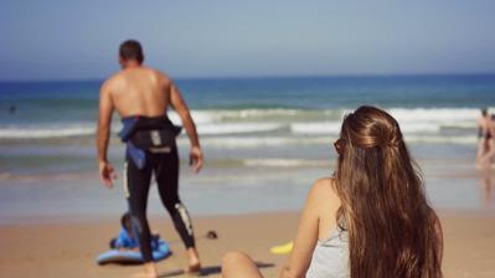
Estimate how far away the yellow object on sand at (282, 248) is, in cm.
933.6
